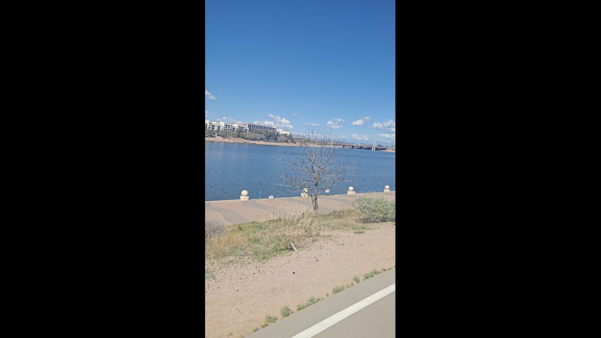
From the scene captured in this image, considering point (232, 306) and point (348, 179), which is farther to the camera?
point (348, 179)

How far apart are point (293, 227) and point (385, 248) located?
2056 millimetres

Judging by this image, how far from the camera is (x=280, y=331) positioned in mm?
3418

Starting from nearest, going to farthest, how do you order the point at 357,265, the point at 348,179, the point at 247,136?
the point at 357,265 < the point at 348,179 < the point at 247,136

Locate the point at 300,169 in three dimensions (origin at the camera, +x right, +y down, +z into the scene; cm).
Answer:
(1, 1, 1355)

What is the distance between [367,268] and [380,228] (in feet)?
11.5

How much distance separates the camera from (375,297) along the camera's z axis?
411 centimetres

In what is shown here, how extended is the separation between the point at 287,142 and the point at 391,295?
19.3 m

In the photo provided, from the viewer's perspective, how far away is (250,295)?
467 cm

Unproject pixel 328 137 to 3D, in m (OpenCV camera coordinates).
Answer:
(1.31, -1.46, 15.23)

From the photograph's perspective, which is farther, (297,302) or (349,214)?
(349,214)

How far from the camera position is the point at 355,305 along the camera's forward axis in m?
3.90

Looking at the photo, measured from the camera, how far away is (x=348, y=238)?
7.87 meters

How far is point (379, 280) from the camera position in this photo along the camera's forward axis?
487cm

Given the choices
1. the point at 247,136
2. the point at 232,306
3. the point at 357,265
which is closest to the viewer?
the point at 232,306

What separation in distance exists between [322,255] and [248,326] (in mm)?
2999

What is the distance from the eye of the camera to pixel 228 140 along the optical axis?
75438 millimetres

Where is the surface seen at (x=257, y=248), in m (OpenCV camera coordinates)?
(-0.92, 1.70, 6.96)

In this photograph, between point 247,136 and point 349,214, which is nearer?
point 349,214

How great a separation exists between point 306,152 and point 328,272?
852 centimetres

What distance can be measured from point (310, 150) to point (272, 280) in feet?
30.5

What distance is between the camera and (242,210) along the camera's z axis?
13.6m

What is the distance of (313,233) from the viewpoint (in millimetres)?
7867
